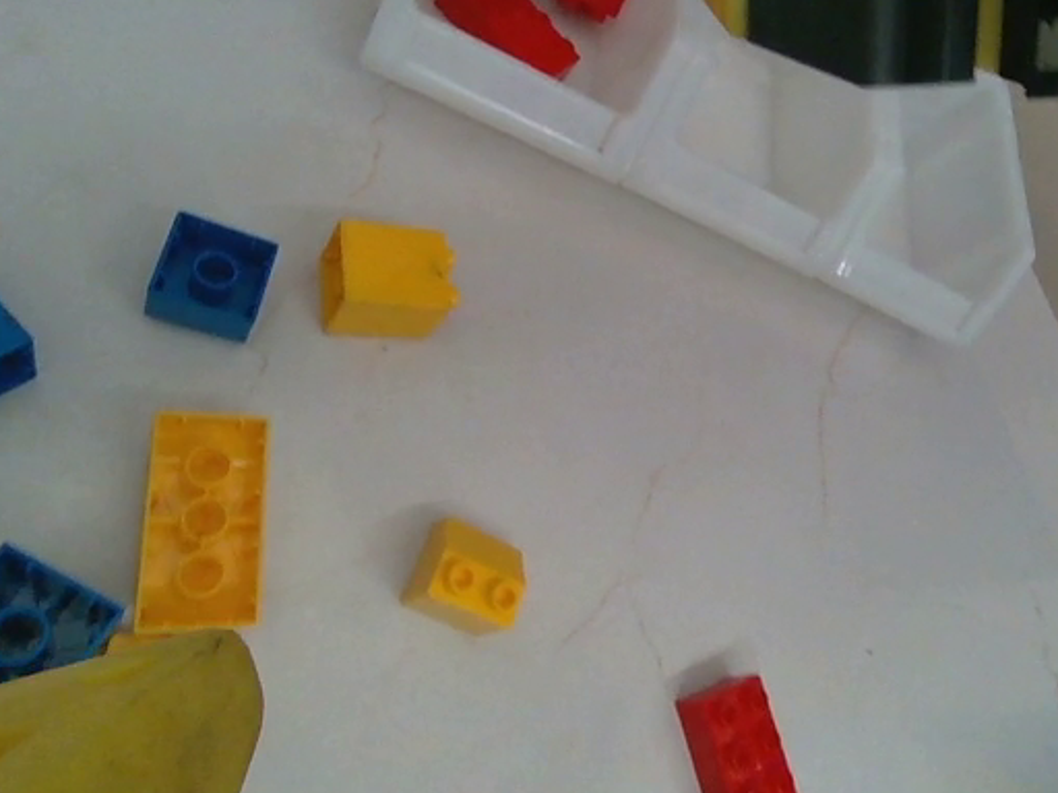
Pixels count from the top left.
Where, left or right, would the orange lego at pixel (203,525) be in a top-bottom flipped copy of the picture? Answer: Left
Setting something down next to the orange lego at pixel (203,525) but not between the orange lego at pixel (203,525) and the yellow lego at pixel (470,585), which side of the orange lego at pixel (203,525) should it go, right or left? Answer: Left
